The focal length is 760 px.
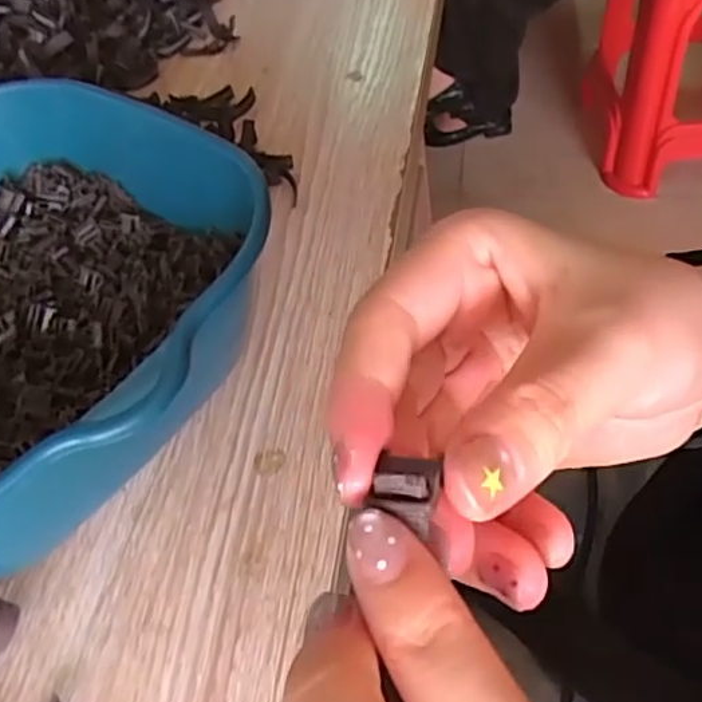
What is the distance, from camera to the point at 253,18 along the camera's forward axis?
57.0cm

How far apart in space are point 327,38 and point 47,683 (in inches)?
16.85

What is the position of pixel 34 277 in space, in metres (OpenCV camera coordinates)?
(-0.146, -0.035, 0.363)

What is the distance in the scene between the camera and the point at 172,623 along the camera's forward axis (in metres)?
0.285

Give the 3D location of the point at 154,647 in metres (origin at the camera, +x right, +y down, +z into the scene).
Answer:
(-0.068, 0.103, 0.281)

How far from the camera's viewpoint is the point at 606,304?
159mm

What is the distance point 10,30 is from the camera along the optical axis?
0.501 meters

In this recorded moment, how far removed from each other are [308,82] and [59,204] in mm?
196

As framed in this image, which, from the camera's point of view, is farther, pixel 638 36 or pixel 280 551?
pixel 638 36

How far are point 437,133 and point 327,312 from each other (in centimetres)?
125.7

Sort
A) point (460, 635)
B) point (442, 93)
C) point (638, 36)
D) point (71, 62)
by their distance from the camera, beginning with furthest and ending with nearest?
point (442, 93) → point (638, 36) → point (71, 62) → point (460, 635)

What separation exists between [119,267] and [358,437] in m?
0.256

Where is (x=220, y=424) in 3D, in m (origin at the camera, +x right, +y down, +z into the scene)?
(-0.056, 0.031, 0.337)

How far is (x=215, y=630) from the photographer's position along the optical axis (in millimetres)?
281

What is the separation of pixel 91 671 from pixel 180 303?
13.4 centimetres

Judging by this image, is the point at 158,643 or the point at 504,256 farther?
the point at 158,643

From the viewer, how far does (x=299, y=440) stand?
324mm

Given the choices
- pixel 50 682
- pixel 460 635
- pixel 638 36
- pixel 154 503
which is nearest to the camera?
pixel 460 635

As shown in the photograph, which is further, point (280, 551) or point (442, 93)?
point (442, 93)

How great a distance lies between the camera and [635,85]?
1.347 metres

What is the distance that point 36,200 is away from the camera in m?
0.379

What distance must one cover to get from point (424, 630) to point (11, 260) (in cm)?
31.6

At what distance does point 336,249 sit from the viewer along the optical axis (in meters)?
0.387
